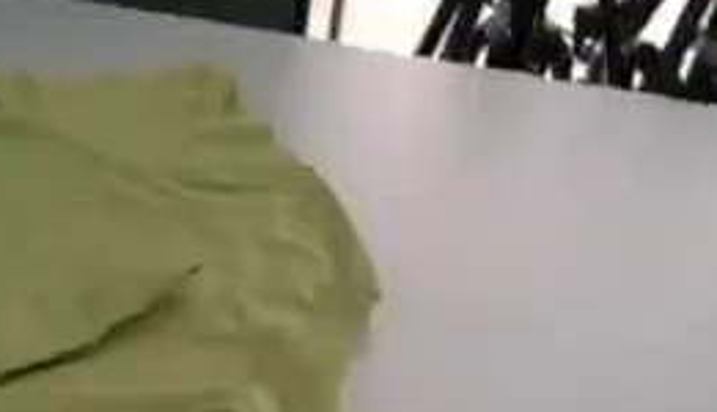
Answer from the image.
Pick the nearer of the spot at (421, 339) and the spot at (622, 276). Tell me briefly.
the spot at (421, 339)
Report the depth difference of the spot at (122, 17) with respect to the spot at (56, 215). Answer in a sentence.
It's 24.1 centimetres deeper.
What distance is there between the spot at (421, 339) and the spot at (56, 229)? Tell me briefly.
roughly 16.4 centimetres
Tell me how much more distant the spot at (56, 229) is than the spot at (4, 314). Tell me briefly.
About 6.2 centimetres further away.
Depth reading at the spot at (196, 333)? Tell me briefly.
Roughly 33.9 centimetres from the viewpoint.
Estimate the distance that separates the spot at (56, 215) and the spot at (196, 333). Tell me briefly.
Best guess: 10.6 centimetres.
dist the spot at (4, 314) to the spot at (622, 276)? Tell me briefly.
27.9 centimetres
